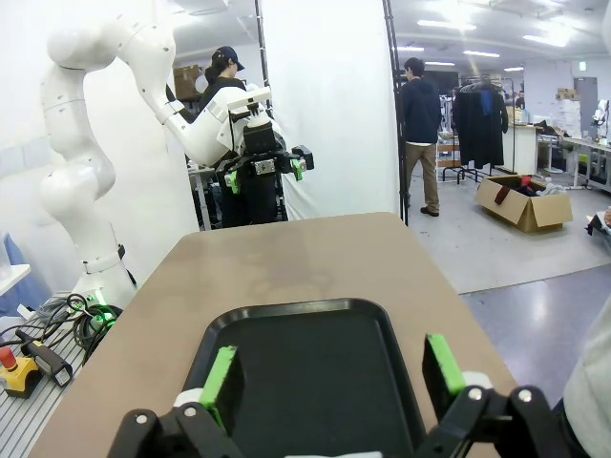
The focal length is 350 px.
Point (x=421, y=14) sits 416.1 centimeters from the camera.
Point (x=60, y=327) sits 65.7 centimeters from the camera.
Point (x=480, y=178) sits 450.2 centimeters from the camera.
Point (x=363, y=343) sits 44.1 centimeters from the camera.
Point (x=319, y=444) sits 30.2 centimeters from the camera.
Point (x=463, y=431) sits 7.5 centimeters from the camera.
